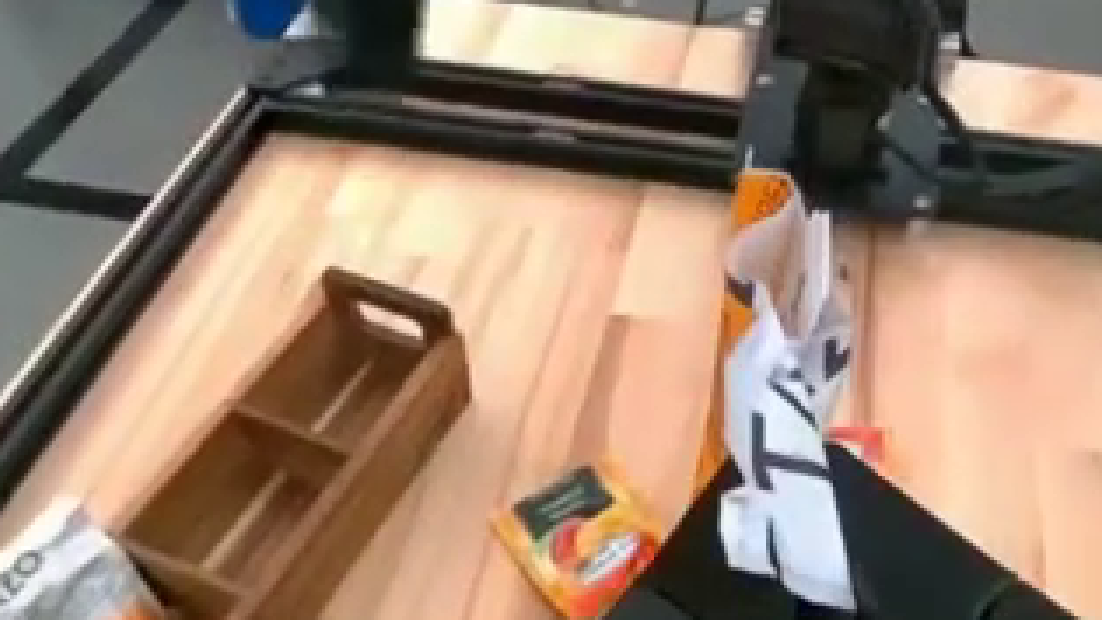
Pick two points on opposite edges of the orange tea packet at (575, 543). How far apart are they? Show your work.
Real span ≈ 6.2 cm
Edges: (528, 578), (636, 499)
Apparent span = sqrt((636 - 528)^2 + (578 - 499)^2) = 134 px
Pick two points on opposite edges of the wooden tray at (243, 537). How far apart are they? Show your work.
Real span ≈ 8.8 cm
Edges: (190, 445), (351, 562)
Apparent span = sqrt((351 - 190)^2 + (562 - 445)^2) = 199 px
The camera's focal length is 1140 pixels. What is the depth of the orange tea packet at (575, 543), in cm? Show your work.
Distance = focal length * real span / apparent span = 1140 * 6.2 / 134 = 52.7 cm
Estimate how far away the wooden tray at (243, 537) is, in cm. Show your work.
Distance = focal length * real span / apparent span = 1140 * 8.8 / 199 = 50.4 cm
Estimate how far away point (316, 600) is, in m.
0.485
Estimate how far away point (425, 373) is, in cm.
53.1
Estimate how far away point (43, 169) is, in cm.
203.9
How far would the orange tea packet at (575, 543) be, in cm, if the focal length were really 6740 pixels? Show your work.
Distance = focal length * real span / apparent span = 6740 * 6.2 / 134 = 311.9 cm
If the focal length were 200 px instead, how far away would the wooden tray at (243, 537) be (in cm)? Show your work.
Distance = focal length * real span / apparent span = 200 * 8.8 / 199 = 8.8 cm
